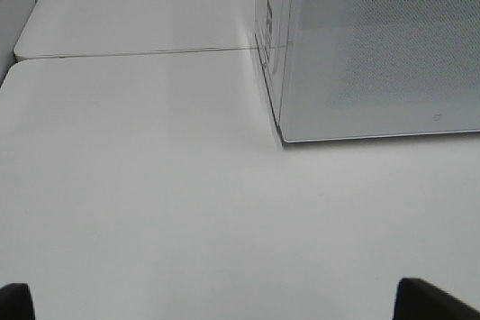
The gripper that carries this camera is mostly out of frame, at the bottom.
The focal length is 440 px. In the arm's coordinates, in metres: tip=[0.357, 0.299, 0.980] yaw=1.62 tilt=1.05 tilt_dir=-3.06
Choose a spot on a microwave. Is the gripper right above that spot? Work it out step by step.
Microwave: at (355, 68)
Where the gripper would land: below the picture
Error right in the picture ≈ 0.132 m
Error up in the picture ≈ 0.323 m
Picture right, in the arm's axes = (cos(yaw), sin(yaw)) = (cos(1.62), sin(1.62)) = (-0.049, 0.999)
Picture up, in the arm's axes = (-sin(yaw), cos(yaw)) = (-0.999, -0.049)
Move = error right × picture right + error up × picture up = 0.132 × (-0.049, 0.999) + 0.323 × (-0.999, -0.049) = (-0.329, 0.116) m
Goal = tip + move = (0.357, 0.299) + (-0.329, 0.116) = (0.028, 0.415) m
Length of the move = √((-0.329)² + 0.116²) = 0.349 m
Lined up (within 0.02 m)? 0.349 ≥ 0.02, so no
